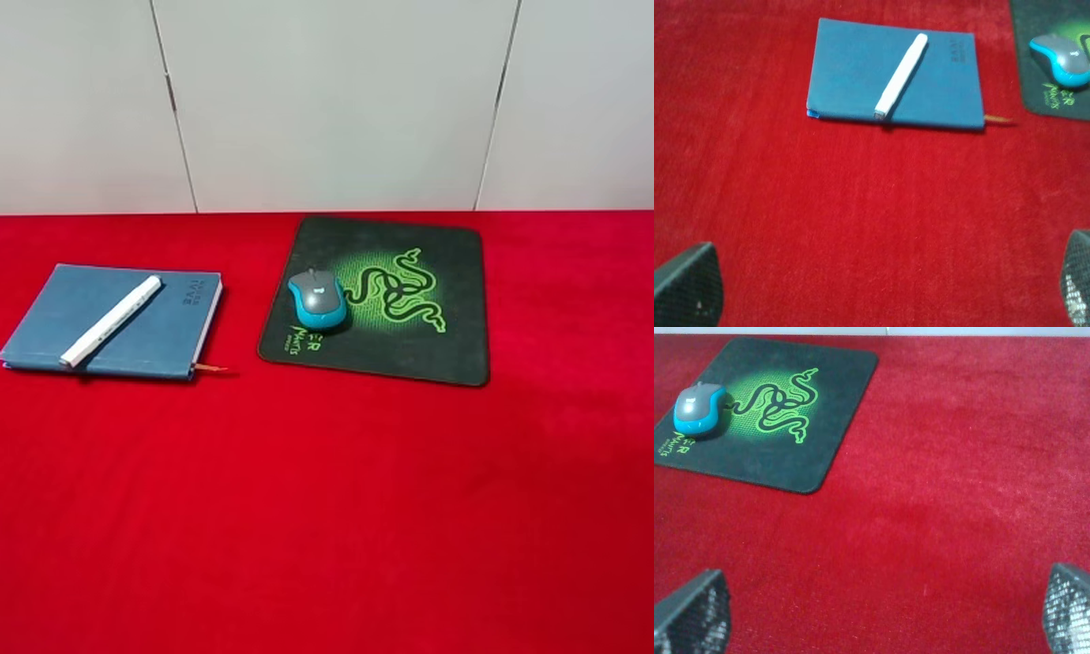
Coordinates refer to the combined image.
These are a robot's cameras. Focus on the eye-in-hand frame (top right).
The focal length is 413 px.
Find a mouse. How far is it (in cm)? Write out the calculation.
Location: (1062, 61)
Endpoints: (1051, 68), (1079, 46)
Apparent size = sqrt((1079 - 1051)^2 + (68 - 46)^2) = 36 px
Real size: about 4.8 cm
Depth = focal length * real size / apparent size = 413 * 4.8 / 36 = 55.1 cm
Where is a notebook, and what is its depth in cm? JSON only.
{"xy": [859, 75], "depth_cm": 51.5}
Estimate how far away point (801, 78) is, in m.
0.528
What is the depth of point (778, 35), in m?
0.567
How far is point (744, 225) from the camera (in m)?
0.413
